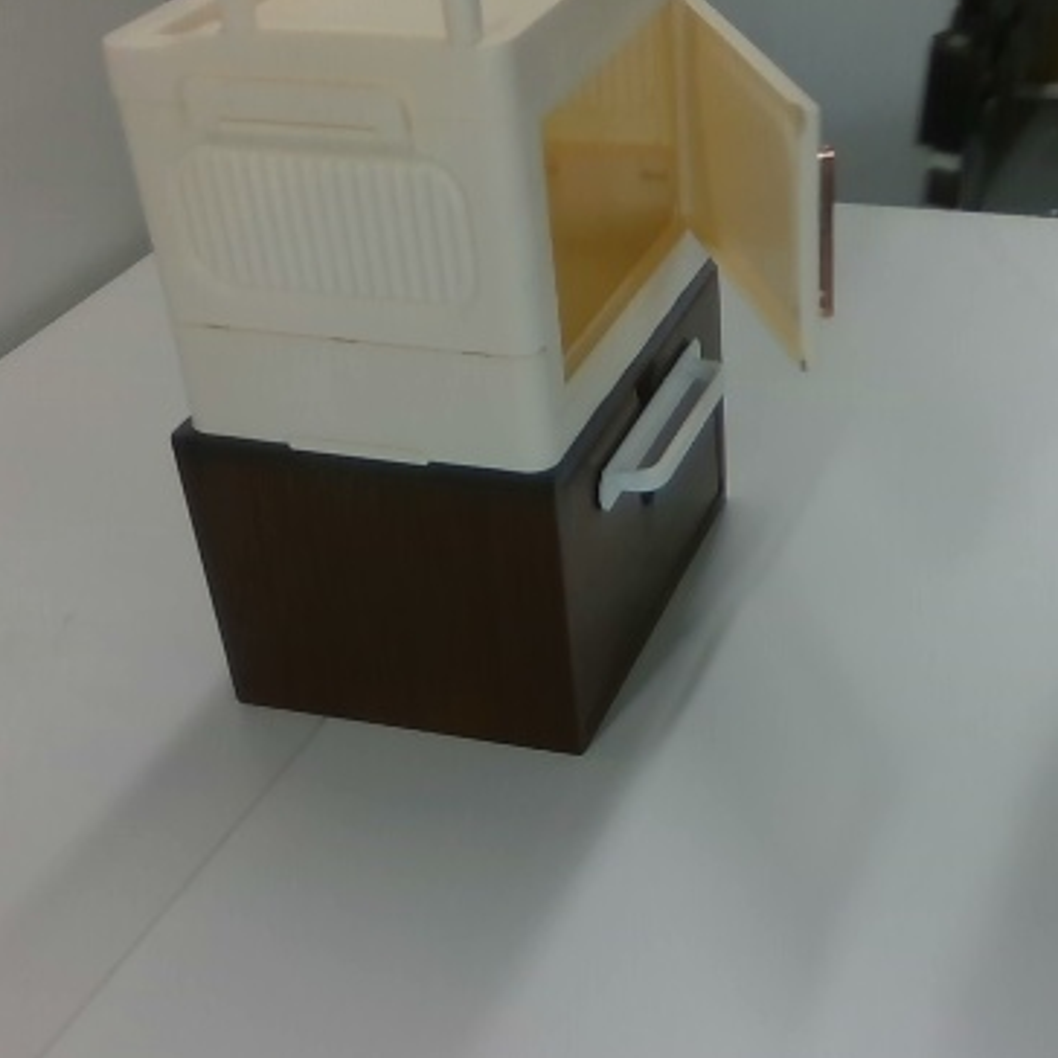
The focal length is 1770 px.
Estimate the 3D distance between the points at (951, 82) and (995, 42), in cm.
4.1
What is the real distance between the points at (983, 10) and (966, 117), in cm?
5.4
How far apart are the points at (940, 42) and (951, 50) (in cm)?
0.8
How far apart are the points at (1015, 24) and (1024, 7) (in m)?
0.025
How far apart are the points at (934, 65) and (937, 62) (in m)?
0.002
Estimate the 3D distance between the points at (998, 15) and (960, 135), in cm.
6.3
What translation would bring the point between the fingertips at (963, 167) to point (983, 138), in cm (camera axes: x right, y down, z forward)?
1.6, -2.4, 2.3
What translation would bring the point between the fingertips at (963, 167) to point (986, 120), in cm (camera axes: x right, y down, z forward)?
1.6, -3.2, 1.5
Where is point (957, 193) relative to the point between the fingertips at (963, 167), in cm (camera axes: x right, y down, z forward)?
-1.0, 2.5, -3.6
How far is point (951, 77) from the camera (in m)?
0.920
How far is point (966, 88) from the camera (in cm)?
92.1
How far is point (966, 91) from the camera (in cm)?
92.2
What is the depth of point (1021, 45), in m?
0.985
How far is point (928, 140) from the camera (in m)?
0.950
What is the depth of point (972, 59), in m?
0.910
